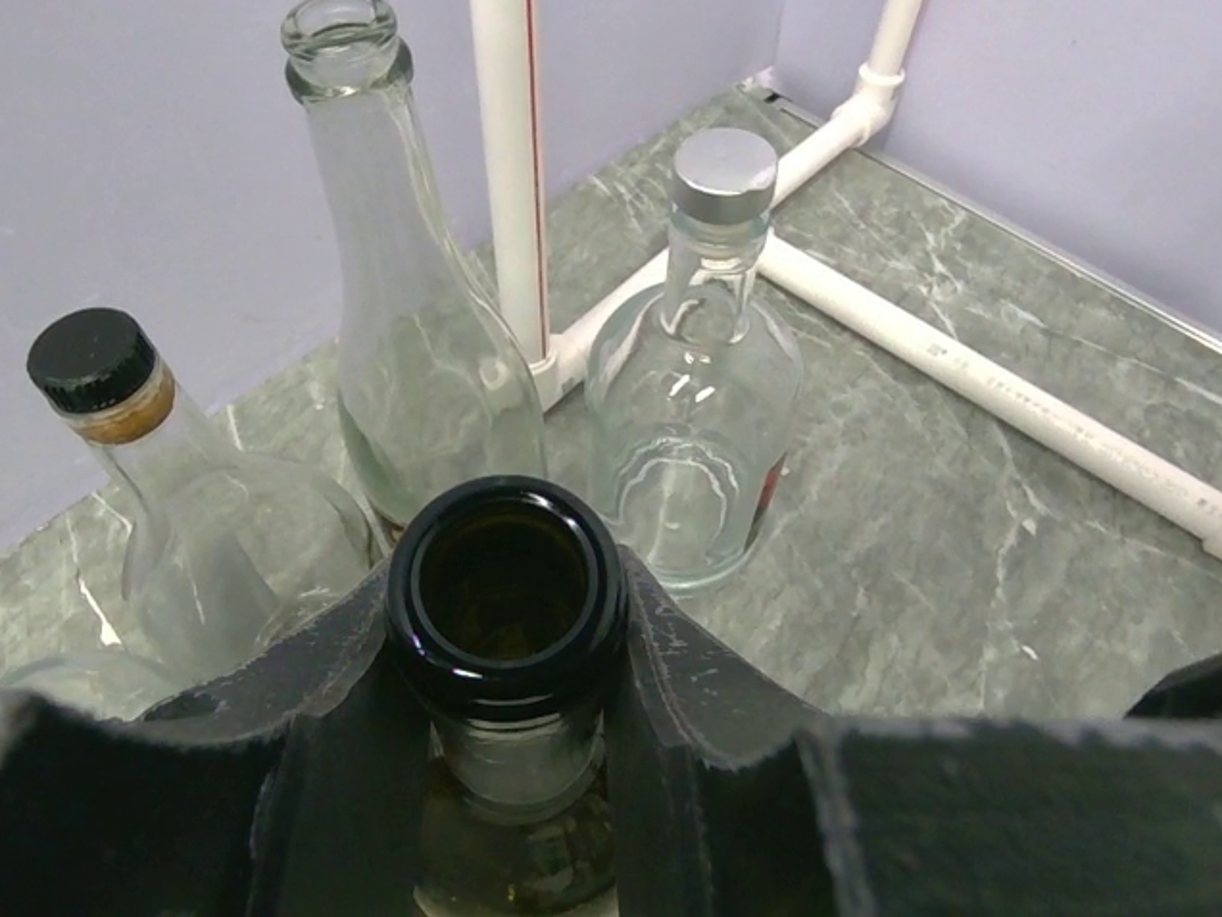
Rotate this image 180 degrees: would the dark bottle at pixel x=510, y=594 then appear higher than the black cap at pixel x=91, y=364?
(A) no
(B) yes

B

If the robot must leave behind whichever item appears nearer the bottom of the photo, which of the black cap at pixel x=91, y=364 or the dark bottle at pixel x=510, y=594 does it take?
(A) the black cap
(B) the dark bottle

A

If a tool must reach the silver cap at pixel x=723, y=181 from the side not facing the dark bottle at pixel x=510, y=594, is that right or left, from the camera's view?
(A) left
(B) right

B

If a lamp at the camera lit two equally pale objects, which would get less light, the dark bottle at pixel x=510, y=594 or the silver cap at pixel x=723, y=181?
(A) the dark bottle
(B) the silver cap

B

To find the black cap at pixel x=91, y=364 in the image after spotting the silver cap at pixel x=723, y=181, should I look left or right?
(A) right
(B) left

B

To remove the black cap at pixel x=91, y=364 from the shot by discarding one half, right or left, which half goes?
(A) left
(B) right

A

